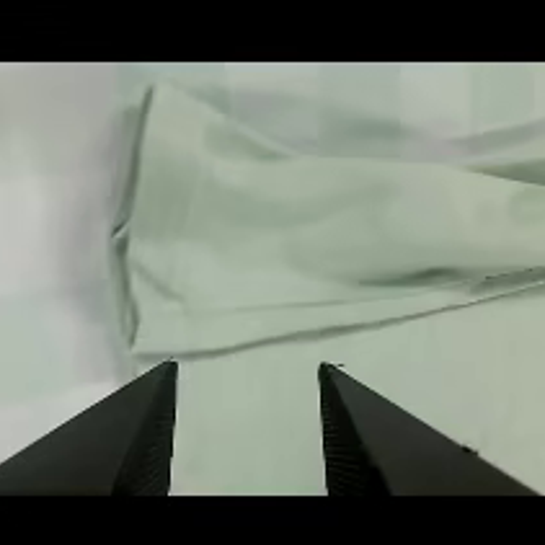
The offset in depth of the point at (290, 448) relative to the point at (55, 272) is 0.064 meters.
The point at (215, 414) sits 0.266 meters from the camera.
From the point at (55, 272) to the point at (215, 414) it is 0.093 meters.
Relative to the camera, the point at (267, 187) sits at a depth of 0.255 meters.
The point at (37, 318) sits 0.224 meters from the camera.
The camera depth at the point at (151, 277) is 0.240 meters.
As the crow flies, the point at (267, 187) to the point at (151, 277) is 0.060 meters.
